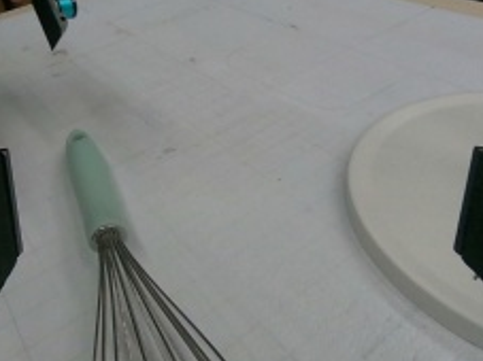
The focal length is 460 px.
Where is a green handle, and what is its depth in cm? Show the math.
Location: (101, 204)
Opposite edges: (74, 192), (113, 180)
Span in pixels = sqrt((113 - 74)^2 + (192 - 180)^2) = 41 px
Actual span ≈ 2.4 cm
Distance from the camera = focal length * actual span / span in pixels = 460 * 2.4 / 41 = 26.9 cm
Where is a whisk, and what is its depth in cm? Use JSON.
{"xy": [158, 359], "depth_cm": 20.4}
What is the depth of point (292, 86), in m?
0.384
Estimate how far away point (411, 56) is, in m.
0.399
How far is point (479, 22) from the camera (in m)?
0.438
